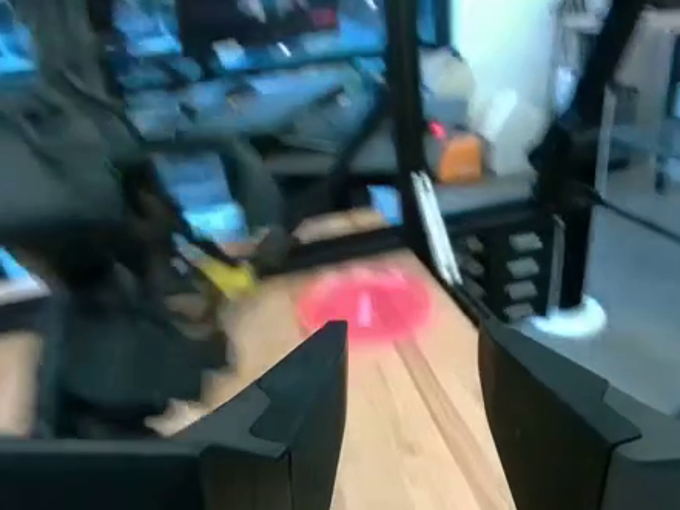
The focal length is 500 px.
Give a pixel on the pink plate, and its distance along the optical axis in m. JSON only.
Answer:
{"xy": [364, 299], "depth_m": 0.621}

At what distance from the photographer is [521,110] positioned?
3.242 metres

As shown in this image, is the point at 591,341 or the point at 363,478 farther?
the point at 591,341

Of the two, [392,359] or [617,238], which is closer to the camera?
[392,359]

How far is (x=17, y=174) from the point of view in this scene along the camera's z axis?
0.705ft

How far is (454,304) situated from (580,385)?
0.538m

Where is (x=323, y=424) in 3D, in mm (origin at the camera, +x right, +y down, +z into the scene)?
(-2, 26, 76)

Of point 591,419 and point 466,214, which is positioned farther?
point 466,214

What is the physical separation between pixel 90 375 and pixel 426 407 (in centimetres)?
30.2

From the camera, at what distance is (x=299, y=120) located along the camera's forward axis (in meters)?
1.117

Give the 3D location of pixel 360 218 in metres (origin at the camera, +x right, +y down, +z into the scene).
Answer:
(0.035, -0.062, 0.832)

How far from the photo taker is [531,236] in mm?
754

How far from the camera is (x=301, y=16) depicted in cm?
115.9

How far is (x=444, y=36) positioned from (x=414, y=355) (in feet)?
10.769

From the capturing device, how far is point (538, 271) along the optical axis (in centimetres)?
78.1

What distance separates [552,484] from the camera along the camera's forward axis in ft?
0.233

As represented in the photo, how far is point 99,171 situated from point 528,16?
357.3 centimetres

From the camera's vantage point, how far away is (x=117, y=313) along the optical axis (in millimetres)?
252
